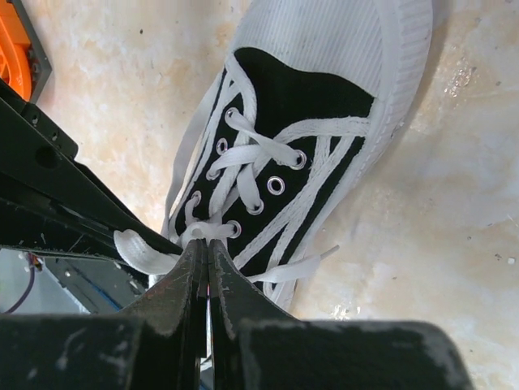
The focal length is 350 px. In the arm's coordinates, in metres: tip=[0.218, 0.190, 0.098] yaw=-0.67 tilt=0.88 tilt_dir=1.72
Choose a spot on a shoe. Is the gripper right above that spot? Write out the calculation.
Shoe: at (306, 103)
Where the gripper would land: (244, 227)
Error right in the picture ≈ 0.019 m
Error up in the picture ≈ 0.057 m
Picture right, in the arm's axes = (cos(yaw), sin(yaw)) = (cos(-0.67), sin(-0.67)) = (0.784, -0.621)
Picture up, in the arm's axes = (-sin(yaw), cos(yaw)) = (0.621, 0.784)
Move = error right * picture right + error up * picture up = 0.019 * (0.784, -0.621) + 0.057 * (0.621, 0.784) = (0.050, 0.033) m
Target = tip + move = (0.218, 0.190) + (0.050, 0.033) = (0.268, 0.223) m
Distance to move = sqrt(0.050^2 + 0.033^2) = 0.060 m
Lined up (within 0.02 m)? 0.060 >= 0.02, so no
